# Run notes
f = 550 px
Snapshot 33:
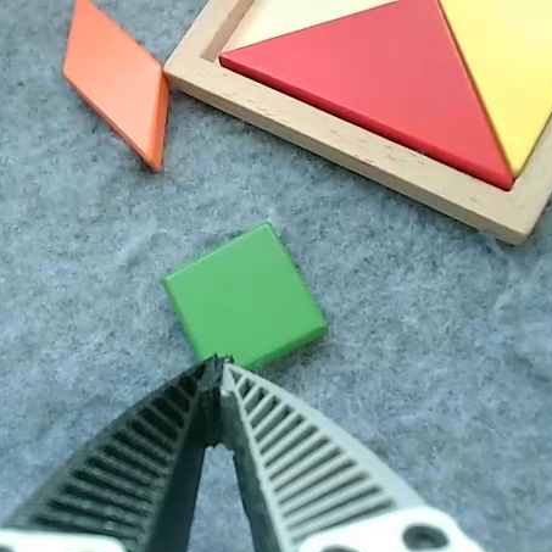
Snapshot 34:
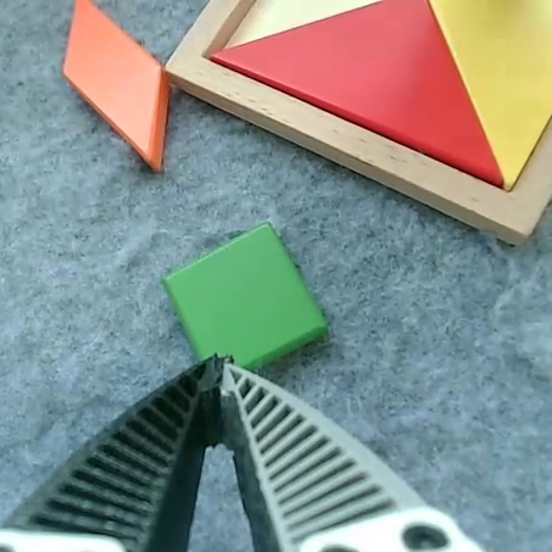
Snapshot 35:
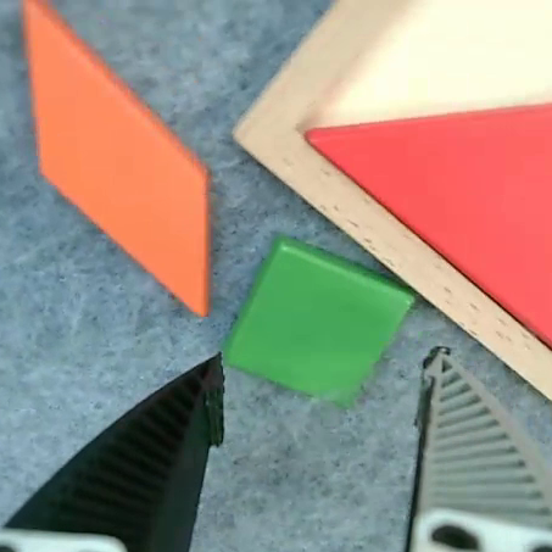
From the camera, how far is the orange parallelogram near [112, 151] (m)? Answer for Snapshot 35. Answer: 0.115 m
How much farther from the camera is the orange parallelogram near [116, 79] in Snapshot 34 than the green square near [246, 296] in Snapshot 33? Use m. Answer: 0.028 m
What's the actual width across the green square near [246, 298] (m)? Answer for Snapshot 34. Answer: 0.036 m
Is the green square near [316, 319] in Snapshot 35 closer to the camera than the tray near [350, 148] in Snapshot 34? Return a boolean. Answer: true
